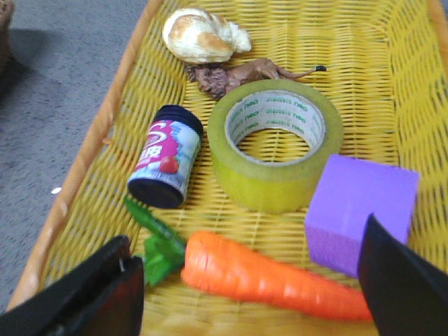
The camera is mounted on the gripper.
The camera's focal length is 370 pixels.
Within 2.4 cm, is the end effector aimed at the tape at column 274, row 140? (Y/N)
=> N
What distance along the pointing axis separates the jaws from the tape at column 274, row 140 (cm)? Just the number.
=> 24.7
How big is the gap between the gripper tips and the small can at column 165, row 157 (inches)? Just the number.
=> 7.8
